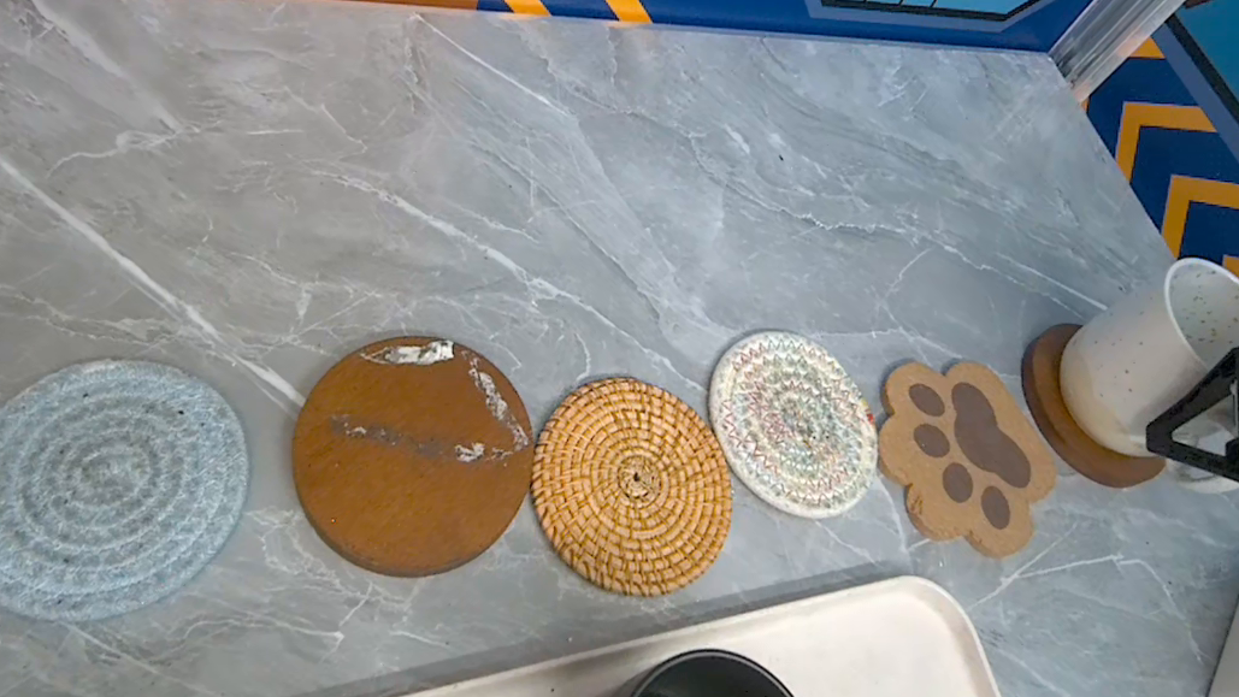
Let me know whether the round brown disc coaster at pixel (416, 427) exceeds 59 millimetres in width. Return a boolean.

true

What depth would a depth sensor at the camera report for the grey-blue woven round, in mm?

334

